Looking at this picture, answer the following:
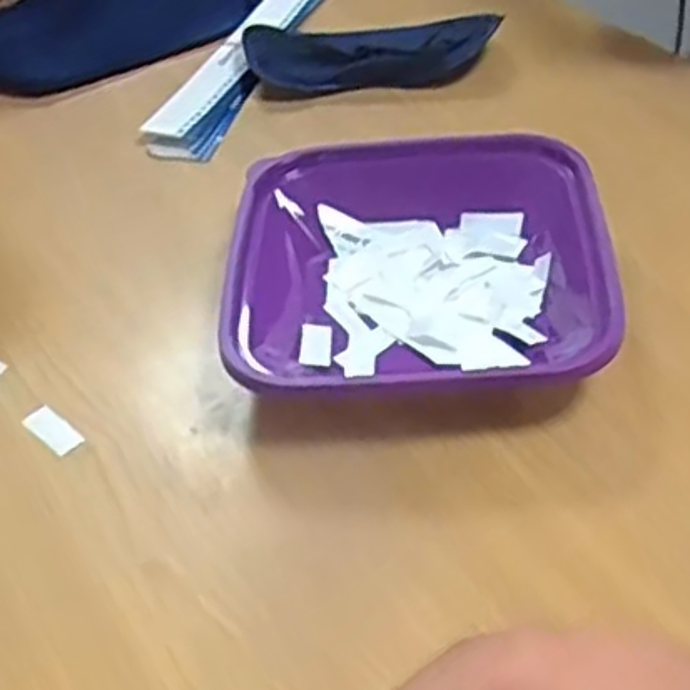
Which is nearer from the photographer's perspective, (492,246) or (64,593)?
(64,593)

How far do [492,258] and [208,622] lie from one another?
239mm

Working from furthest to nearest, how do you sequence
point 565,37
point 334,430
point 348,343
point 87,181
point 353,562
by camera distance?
point 565,37 → point 87,181 → point 348,343 → point 334,430 → point 353,562

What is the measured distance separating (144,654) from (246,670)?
4.1cm

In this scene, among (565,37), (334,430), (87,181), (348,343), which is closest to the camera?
(334,430)

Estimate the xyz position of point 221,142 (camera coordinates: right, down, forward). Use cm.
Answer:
(-7.8, -12.8, 63.7)

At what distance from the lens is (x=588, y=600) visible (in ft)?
1.24

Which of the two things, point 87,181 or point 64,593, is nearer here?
point 64,593

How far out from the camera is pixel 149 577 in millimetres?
413

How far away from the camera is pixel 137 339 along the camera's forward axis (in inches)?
20.11

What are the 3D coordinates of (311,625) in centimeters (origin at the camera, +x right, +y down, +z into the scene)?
(-1.3, 10.9, 38.8)

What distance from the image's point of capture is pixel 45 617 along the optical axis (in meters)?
0.41

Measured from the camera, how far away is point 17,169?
24.86 inches

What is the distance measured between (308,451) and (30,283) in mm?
207

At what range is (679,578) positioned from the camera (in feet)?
1.26

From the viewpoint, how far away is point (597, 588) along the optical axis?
1.255 ft

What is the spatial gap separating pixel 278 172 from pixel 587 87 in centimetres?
22.5

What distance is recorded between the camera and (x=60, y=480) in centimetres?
45.6

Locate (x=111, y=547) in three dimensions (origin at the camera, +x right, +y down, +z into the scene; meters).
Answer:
(-0.098, 0.085, 0.427)

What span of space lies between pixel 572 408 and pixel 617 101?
253mm

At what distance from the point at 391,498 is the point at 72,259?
0.819ft

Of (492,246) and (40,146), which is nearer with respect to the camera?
(492,246)

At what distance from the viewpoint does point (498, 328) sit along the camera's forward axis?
0.48m
